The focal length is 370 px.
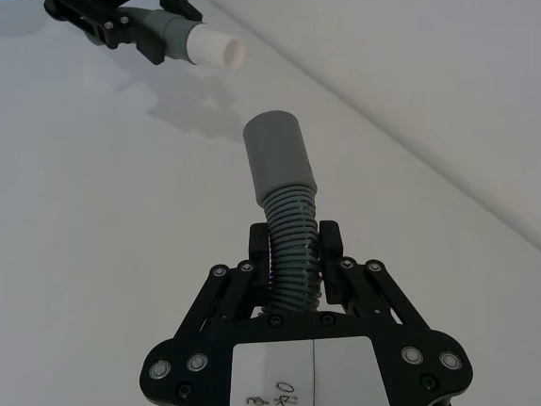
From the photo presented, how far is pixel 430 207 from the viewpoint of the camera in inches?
13.81

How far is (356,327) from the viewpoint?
11.6cm

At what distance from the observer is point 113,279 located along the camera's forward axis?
29.4 cm

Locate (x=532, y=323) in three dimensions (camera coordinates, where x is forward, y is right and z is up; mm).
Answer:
(279, 202, -93)

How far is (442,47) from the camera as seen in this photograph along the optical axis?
1.083 feet

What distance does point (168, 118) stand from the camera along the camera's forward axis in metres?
0.405

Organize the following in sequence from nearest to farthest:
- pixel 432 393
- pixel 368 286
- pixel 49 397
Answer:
pixel 432 393
pixel 368 286
pixel 49 397

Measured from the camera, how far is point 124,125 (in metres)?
0.395

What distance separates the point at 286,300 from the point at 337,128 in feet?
0.993

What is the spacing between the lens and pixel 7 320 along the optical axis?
26.5 cm

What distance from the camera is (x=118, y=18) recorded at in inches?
8.78

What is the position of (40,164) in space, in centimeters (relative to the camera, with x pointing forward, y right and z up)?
(36.1, -22.2, 3.8)

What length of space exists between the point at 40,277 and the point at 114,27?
0.195 m

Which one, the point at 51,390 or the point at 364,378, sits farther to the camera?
the point at 51,390

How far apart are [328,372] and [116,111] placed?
38.6 centimetres

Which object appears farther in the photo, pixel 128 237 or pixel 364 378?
pixel 128 237

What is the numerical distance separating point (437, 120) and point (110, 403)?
0.365 meters

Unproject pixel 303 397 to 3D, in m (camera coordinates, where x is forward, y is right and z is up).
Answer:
(0.099, 0.009, -0.052)

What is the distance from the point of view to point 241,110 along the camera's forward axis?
427mm

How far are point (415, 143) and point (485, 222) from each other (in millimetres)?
109

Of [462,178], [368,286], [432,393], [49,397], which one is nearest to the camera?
[432,393]

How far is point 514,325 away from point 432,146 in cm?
18.6

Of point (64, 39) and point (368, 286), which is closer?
point (368, 286)
